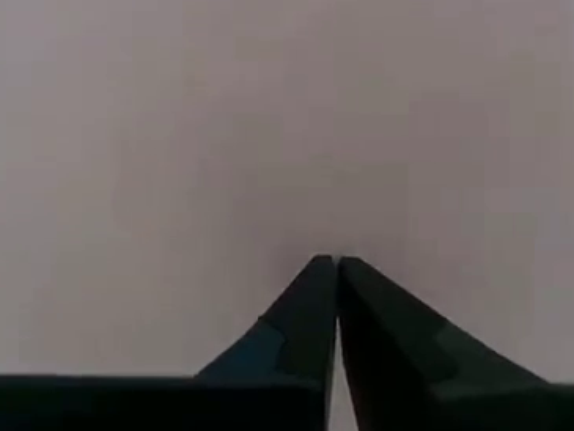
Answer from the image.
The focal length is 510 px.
> From this vantage point, how far off is the spot at pixel column 382, row 316? Answer in a sentence.
The spot at pixel column 382, row 316 is at a depth of 76mm.
> Depth to the spot at pixel column 158, row 305, please. Answer in a sentence.
The spot at pixel column 158, row 305 lies at roughly 113mm from the camera.
> how far between the spot at pixel column 382, row 316 and the spot at pixel column 368, row 87
Answer in a sentence.
A straight line from the spot at pixel column 382, row 316 to the spot at pixel column 368, row 87 would be 51mm long.
